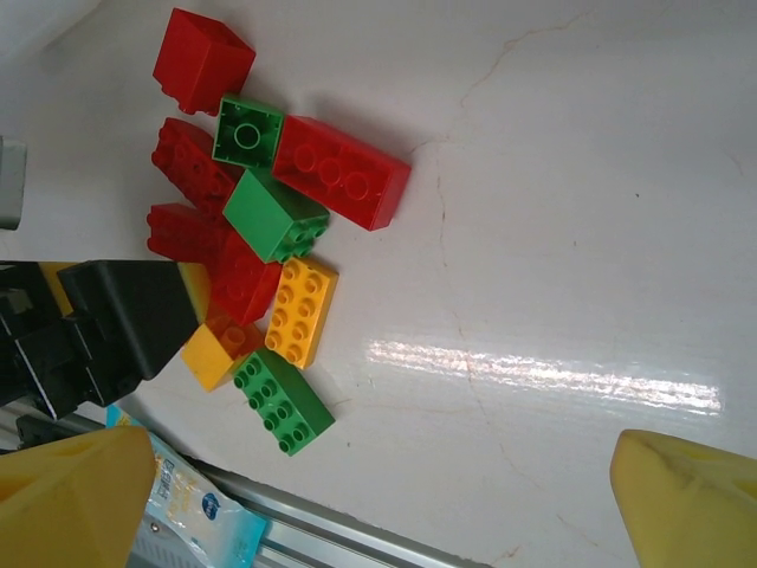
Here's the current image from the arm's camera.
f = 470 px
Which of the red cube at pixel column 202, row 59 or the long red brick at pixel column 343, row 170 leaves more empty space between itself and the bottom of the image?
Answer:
the red cube
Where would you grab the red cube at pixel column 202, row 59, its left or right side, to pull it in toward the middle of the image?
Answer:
right
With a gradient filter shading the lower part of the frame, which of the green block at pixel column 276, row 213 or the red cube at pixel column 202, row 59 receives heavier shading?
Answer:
the green block
